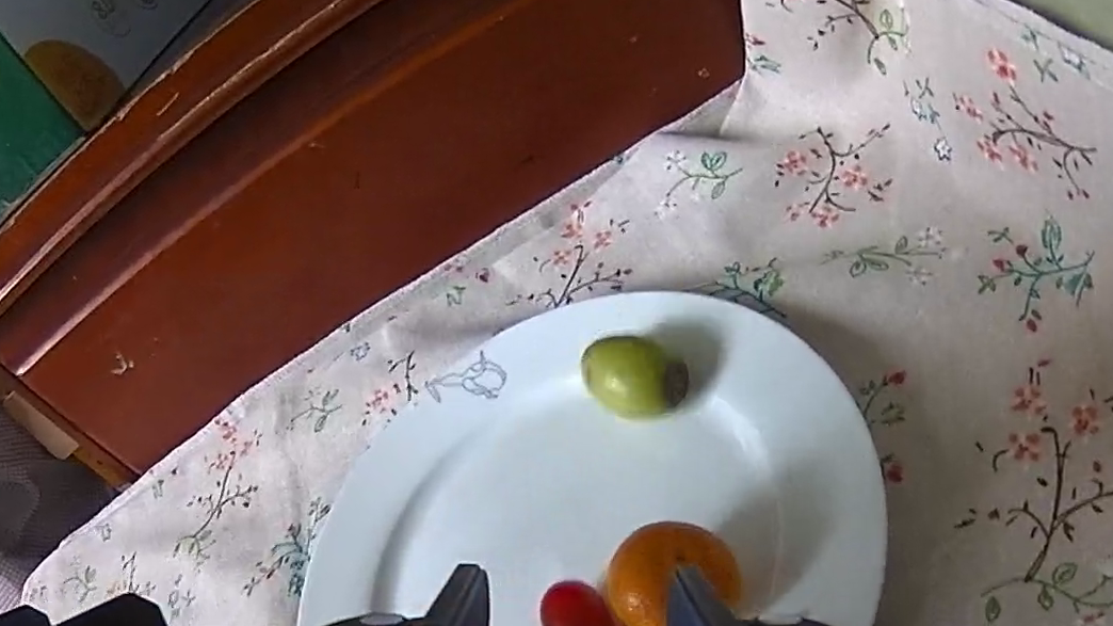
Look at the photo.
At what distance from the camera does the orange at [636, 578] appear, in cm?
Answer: 20.3 cm
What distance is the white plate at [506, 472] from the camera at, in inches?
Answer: 11.1 in
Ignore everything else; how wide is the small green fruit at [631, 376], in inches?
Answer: 1.4 in
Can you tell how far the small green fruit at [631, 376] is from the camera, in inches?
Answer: 10.2 in
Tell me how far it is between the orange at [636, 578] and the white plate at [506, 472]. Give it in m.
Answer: 0.091 m
